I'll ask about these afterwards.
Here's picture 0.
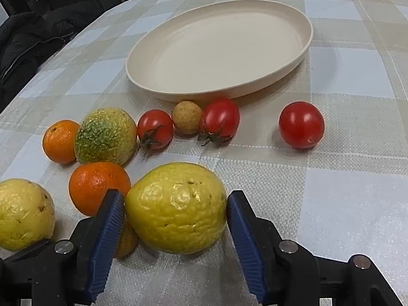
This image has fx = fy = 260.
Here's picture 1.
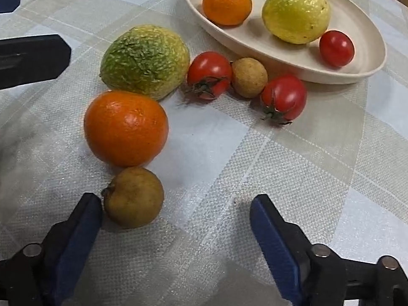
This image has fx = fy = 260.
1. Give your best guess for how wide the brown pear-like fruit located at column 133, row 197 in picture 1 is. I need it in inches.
It measures about 1.0 inches.
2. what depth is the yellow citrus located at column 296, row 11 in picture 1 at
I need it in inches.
It's roughly 6.3 inches from the lens.
